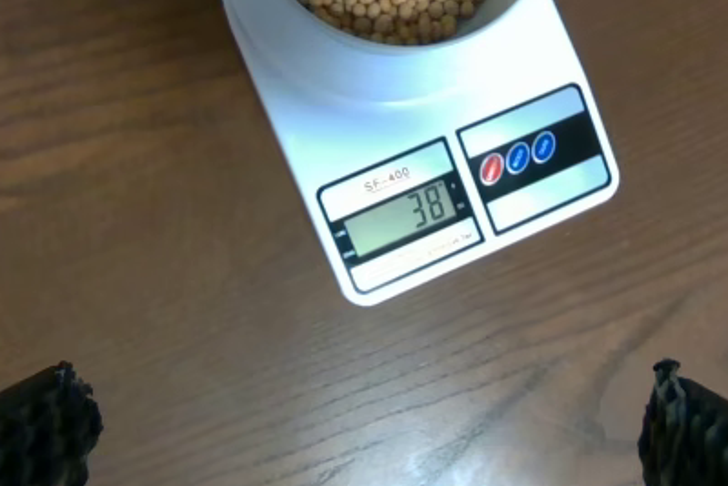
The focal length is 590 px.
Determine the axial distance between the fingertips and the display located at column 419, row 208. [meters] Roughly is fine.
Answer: about 0.18m
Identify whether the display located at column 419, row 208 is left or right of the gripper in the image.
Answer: right
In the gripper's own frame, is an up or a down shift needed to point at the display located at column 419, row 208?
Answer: down
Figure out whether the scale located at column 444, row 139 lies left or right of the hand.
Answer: right
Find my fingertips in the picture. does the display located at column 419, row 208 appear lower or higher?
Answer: higher
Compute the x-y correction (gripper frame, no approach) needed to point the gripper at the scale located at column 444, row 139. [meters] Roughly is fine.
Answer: right by 0.03m and down by 0.03m
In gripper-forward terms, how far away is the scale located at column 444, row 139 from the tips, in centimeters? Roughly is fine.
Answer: about 20cm
